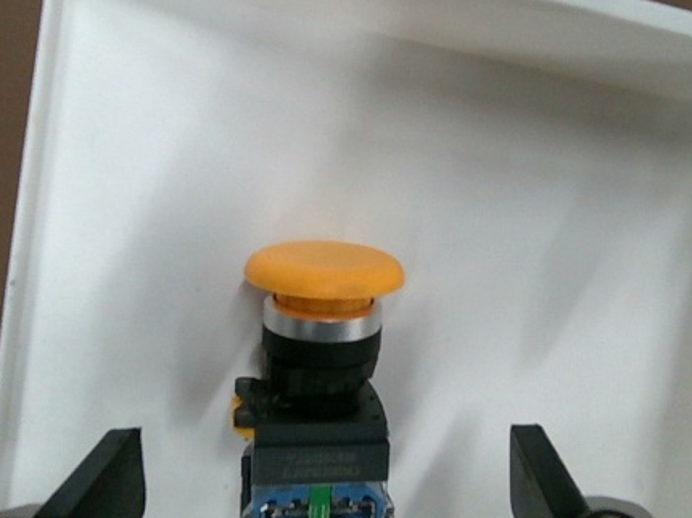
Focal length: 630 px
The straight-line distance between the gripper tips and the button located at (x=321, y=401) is 2.0 centimeters.
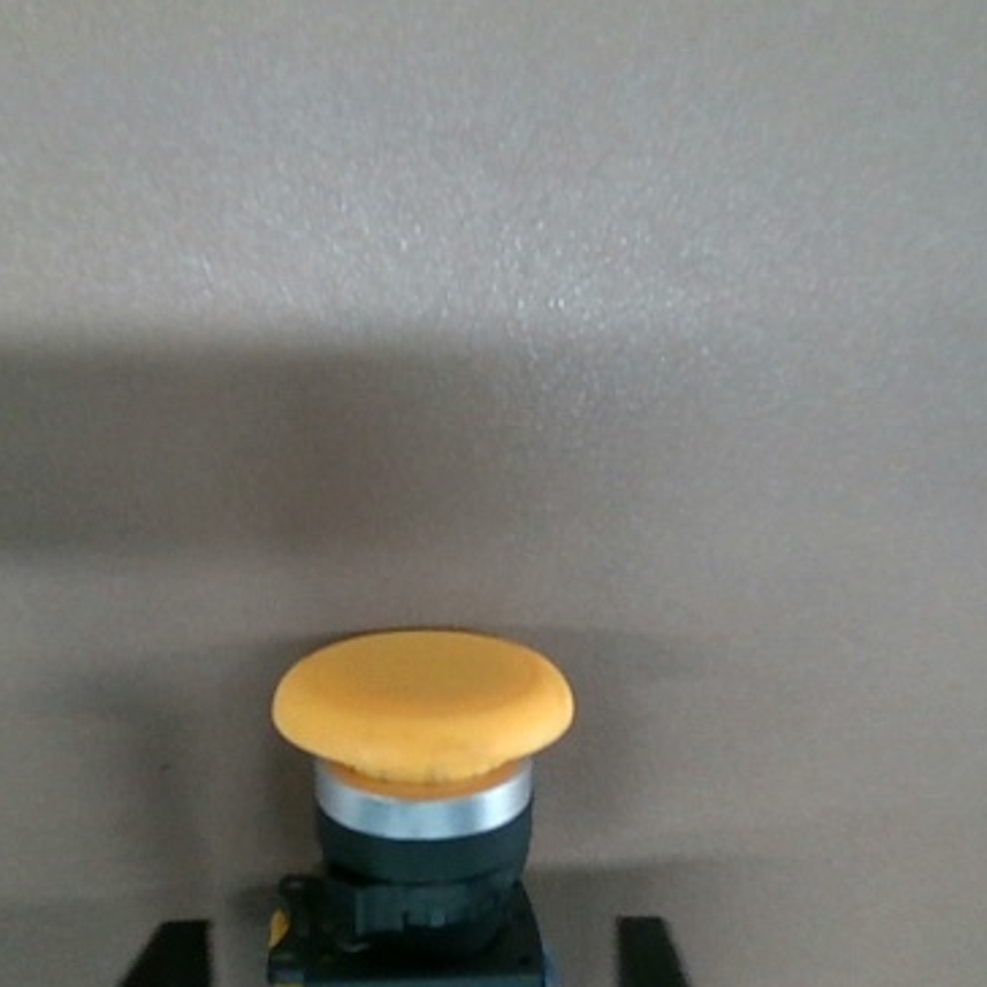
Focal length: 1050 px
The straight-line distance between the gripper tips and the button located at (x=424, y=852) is 4.4 centimeters.
